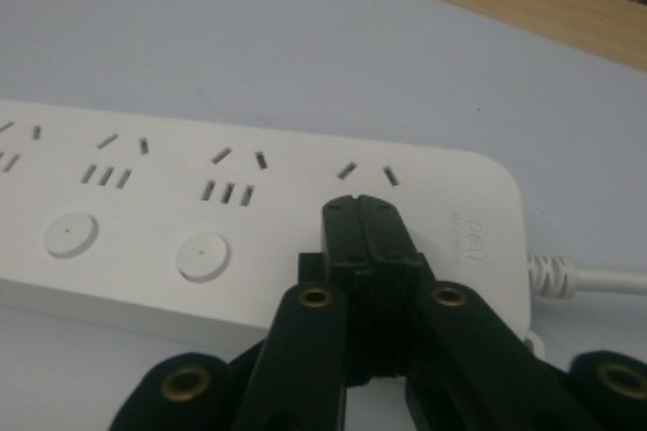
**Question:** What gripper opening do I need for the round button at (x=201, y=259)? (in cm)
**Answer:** 1.4

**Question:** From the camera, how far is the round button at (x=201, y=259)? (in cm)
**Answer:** 11.2

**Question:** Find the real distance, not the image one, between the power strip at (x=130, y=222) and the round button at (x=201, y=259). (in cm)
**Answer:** 2.8

